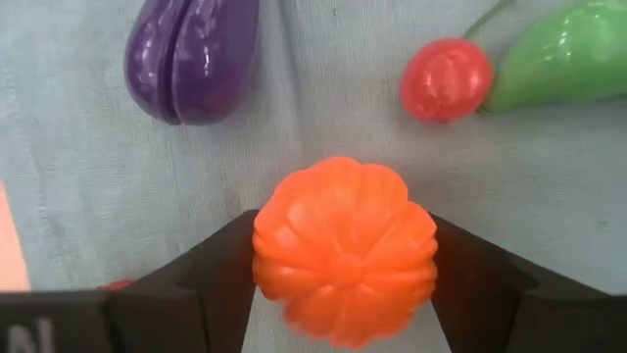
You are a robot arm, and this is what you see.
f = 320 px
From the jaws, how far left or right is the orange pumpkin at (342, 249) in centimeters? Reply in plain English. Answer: I need to move sideways to line up with the orange pumpkin at (342, 249), and the move is 0.4 centimeters left.
